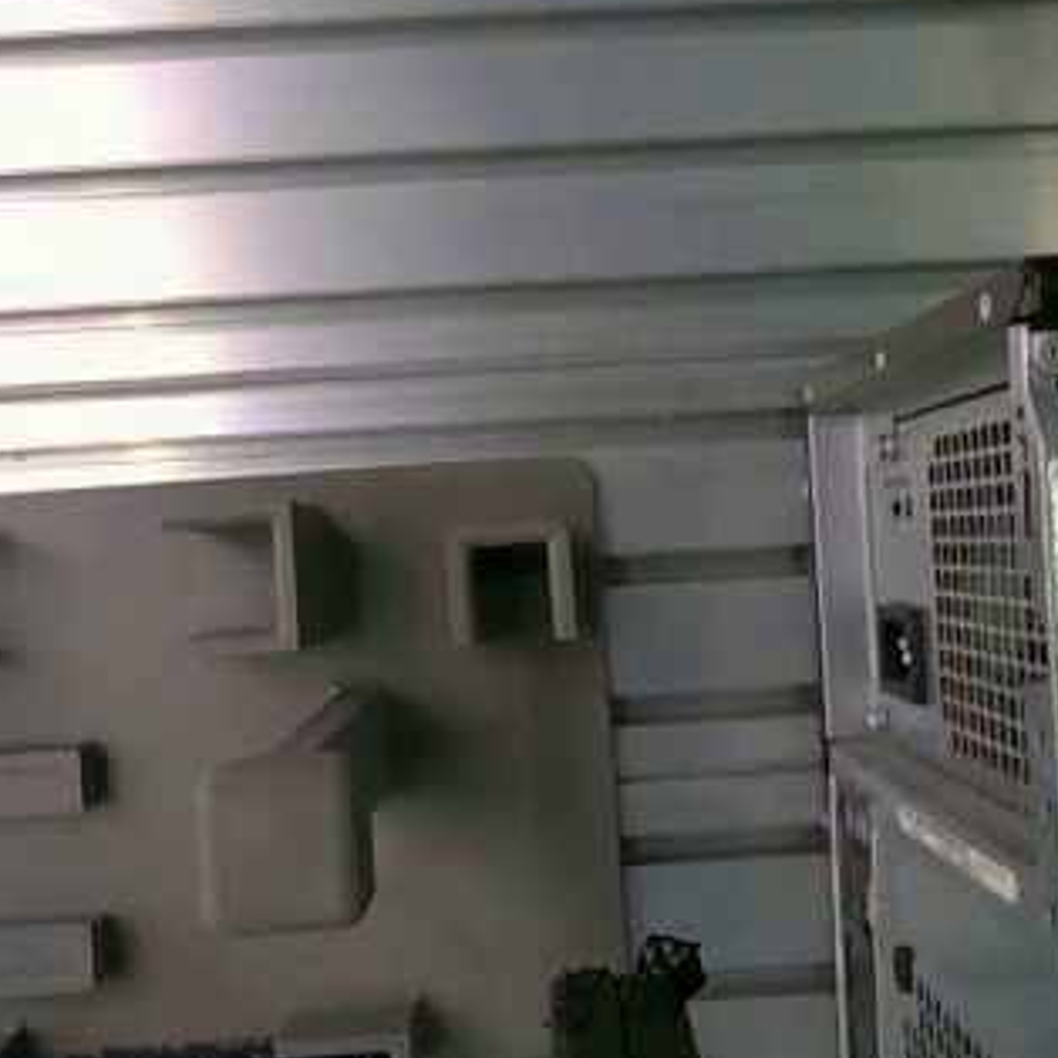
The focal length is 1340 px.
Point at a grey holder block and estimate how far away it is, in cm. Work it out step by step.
Position in the image: (288, 810)
Opposite edges: (200, 820), (372, 810)
Size in pixels = sqrt((372 - 200)^2 + (820 - 810)^2) = 172 px
True size ≈ 3.0 cm
Distance from the camera = focal length * true size / size in pixels = 1340 * 3.0 / 172 = 23.4 cm
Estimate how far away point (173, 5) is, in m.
0.383
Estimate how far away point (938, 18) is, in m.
0.388
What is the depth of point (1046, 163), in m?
0.387
